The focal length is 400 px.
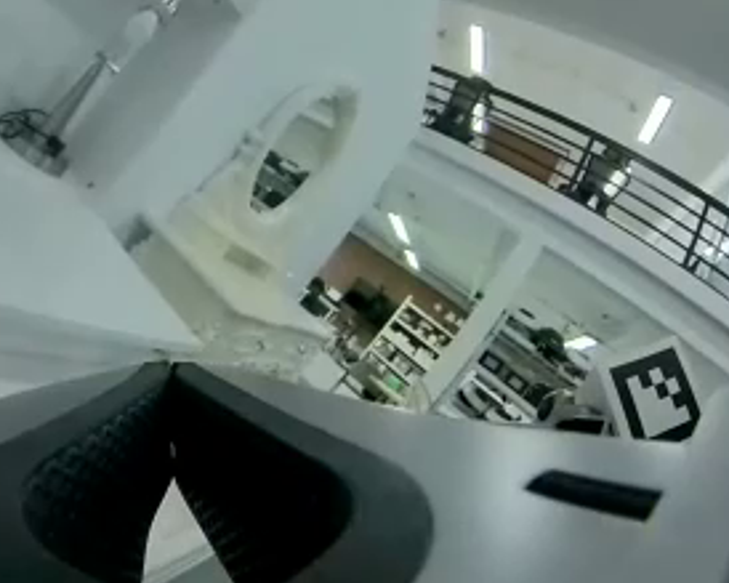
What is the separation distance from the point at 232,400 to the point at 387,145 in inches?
90.05

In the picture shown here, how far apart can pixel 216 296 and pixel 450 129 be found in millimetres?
4270

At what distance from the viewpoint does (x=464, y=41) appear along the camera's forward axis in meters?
5.849

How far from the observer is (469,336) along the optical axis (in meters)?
4.006

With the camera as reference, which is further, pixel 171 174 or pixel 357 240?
pixel 357 240

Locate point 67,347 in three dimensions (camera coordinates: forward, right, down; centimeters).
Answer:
(36.1, -30.0, 8.1)

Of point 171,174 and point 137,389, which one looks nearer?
point 137,389

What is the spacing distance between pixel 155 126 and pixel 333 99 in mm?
1113

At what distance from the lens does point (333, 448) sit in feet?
0.263

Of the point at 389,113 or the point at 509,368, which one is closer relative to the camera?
the point at 389,113

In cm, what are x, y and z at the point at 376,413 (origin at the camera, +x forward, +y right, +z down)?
(9.4, 0.3, 2.6)

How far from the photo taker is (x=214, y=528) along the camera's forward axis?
10.2cm

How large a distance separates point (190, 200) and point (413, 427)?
125.8cm

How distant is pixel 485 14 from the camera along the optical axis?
5157 mm

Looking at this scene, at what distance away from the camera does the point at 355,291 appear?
725.3cm

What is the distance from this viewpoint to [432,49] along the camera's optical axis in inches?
83.16

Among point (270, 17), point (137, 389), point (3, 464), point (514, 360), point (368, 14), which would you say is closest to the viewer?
point (3, 464)

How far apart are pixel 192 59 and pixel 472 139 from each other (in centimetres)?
438.5

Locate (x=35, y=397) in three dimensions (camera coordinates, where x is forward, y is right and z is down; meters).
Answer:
(0.072, -0.068, 0.030)

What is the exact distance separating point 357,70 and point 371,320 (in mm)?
5776

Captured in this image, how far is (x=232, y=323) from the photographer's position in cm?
101.2

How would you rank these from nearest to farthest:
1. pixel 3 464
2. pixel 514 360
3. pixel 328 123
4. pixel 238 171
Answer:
pixel 3 464 → pixel 238 171 → pixel 328 123 → pixel 514 360

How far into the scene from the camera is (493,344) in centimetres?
422.5
